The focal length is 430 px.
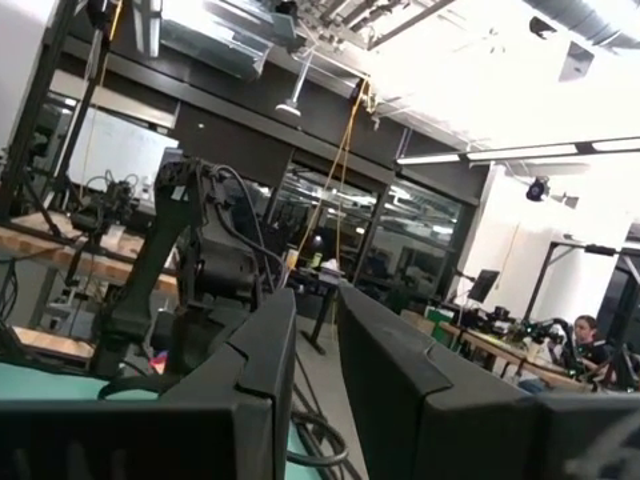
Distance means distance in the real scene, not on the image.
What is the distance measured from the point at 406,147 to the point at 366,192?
77.2 centimetres

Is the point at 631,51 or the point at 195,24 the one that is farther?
the point at 195,24

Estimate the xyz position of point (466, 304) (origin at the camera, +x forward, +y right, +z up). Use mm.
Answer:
(4517, 1464, -652)

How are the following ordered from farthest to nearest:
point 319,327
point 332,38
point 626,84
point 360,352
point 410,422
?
point 319,327
point 332,38
point 626,84
point 360,352
point 410,422

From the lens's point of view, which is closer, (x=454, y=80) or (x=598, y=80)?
(x=598, y=80)

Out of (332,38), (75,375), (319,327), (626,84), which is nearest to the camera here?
(75,375)

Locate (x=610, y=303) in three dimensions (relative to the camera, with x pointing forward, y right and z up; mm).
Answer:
(4177, 2644, -579)

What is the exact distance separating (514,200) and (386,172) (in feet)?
5.207

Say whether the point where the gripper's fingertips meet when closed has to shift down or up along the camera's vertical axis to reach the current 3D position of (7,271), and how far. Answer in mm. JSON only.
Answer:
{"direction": "down", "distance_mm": 102}

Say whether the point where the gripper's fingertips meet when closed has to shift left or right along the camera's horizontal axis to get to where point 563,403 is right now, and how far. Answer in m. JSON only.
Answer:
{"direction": "right", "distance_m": 0.020}

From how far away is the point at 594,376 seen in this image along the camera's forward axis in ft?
10.189

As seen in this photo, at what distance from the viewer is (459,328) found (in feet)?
12.608

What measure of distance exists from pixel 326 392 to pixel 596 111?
10.636 feet

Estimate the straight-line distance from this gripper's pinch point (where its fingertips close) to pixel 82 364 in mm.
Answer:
764

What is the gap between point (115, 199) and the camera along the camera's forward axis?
191.6 cm

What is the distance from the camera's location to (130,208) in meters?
1.944

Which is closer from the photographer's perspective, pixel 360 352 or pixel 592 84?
pixel 360 352

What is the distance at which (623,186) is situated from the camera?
4842 millimetres

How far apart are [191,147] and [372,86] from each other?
2.138 metres

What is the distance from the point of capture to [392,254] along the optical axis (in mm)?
5607

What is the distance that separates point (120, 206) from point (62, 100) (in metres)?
2.983

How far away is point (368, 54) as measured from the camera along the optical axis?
14.102 feet

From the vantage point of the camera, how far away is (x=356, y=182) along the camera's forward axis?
5.380 m

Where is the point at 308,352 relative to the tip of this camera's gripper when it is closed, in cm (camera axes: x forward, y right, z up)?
(439.7, -12.7, -114.8)

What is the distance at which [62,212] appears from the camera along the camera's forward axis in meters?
2.010

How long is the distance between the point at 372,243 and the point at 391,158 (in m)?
1.089

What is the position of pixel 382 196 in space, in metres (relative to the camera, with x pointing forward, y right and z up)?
(5.497, 0.760, 0.542)
